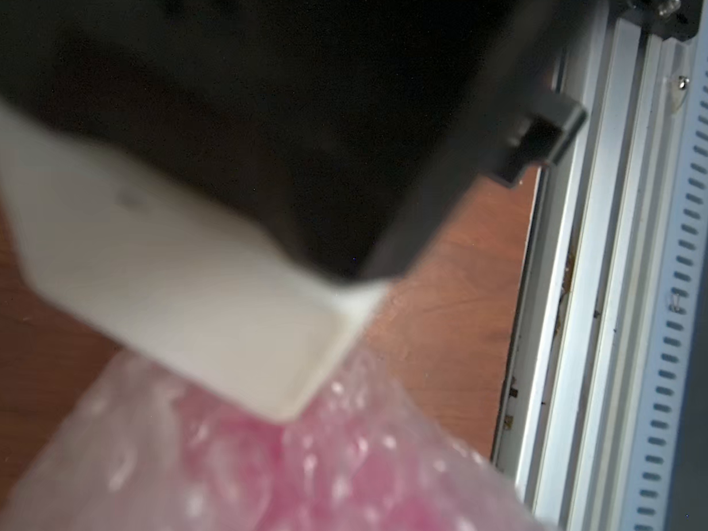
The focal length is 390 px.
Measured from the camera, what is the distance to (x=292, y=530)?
0.232ft

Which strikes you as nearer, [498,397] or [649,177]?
[498,397]

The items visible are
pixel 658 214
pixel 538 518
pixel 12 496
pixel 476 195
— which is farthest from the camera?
pixel 658 214

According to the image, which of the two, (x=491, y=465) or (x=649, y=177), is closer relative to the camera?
(x=491, y=465)

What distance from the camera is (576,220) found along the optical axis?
272mm

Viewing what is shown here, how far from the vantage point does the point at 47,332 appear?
16.7 cm

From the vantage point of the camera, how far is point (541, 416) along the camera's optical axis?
269mm

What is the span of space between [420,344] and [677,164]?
22.8 centimetres

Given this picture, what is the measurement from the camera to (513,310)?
0.253 meters

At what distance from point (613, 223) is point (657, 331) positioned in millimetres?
78

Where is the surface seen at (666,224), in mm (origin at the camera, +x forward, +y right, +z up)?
(290, 219, 28)

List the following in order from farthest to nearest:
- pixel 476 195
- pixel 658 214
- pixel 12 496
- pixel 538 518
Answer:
1. pixel 658 214
2. pixel 538 518
3. pixel 476 195
4. pixel 12 496

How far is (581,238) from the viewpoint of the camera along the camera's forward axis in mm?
270

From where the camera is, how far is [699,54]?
29.0 cm

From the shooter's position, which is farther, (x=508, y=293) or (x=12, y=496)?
(x=508, y=293)

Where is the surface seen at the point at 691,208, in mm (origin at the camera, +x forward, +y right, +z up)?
(296, 242, 40)

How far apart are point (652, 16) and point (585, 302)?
190 mm

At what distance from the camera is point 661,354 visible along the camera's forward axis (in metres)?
0.294

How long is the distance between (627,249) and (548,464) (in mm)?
146

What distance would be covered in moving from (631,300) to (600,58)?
155mm

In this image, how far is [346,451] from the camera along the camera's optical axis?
7.5 centimetres

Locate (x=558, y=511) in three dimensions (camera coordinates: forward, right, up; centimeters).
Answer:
(27.2, 13.2, -14.9)
